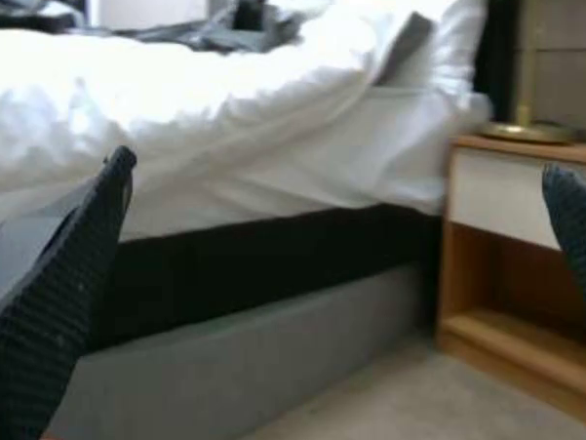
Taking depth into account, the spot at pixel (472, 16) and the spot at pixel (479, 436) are 80.7 centimeters apart.
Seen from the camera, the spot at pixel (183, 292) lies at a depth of 80.8 centimeters.
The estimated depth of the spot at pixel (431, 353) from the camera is 117.0 centimeters.
